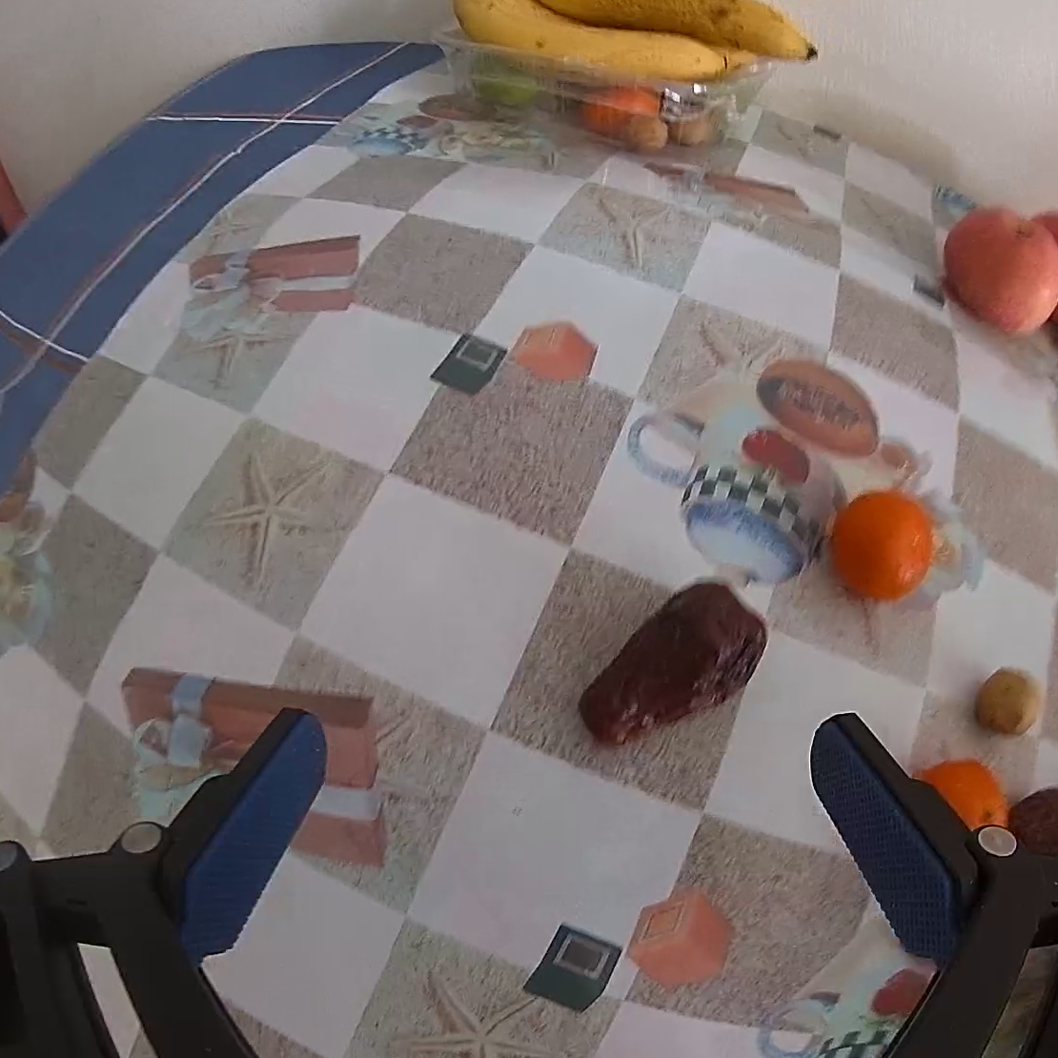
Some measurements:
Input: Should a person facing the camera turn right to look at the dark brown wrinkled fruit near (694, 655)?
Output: no
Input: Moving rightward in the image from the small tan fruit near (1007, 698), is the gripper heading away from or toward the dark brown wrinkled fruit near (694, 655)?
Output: away from
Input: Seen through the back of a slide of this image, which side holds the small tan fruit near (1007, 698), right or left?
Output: left
